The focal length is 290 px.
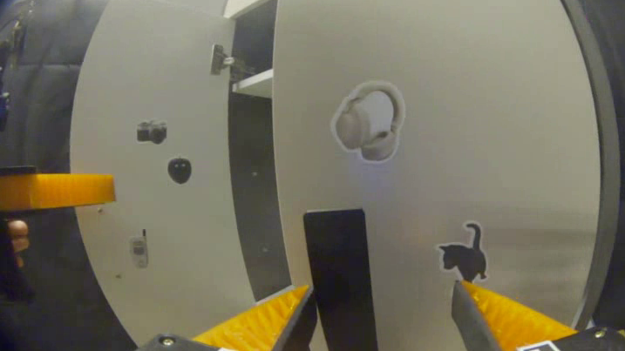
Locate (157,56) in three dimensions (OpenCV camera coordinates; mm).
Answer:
(-241, -190, 332)

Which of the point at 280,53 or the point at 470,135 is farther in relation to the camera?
the point at 280,53

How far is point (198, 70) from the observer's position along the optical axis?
15.41 inches

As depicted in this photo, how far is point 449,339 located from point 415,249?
80 mm

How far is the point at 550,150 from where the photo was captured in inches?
4.68

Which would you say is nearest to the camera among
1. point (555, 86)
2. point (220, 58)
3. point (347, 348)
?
point (555, 86)

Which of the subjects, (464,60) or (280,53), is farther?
(280,53)

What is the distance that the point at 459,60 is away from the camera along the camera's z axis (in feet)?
0.427

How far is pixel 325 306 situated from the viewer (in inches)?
5.98

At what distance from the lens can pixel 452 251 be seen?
5.32 inches

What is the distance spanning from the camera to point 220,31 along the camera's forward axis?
0.414m

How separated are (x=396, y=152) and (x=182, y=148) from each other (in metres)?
0.336

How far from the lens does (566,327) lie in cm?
5.9

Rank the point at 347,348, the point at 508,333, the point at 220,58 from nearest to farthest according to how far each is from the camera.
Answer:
1. the point at 508,333
2. the point at 347,348
3. the point at 220,58

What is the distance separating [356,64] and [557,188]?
147mm

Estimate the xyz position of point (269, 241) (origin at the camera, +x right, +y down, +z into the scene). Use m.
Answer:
(-0.085, 0.141, 0.518)

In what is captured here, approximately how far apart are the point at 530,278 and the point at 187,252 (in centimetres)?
40.7

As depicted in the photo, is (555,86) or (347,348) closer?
(555,86)

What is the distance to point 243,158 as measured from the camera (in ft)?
1.564

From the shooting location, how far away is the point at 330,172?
149 mm

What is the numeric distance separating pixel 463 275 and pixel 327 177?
0.332 ft

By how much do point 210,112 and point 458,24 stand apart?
0.380 meters

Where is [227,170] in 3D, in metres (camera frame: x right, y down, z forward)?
(-0.139, -0.009, 0.442)
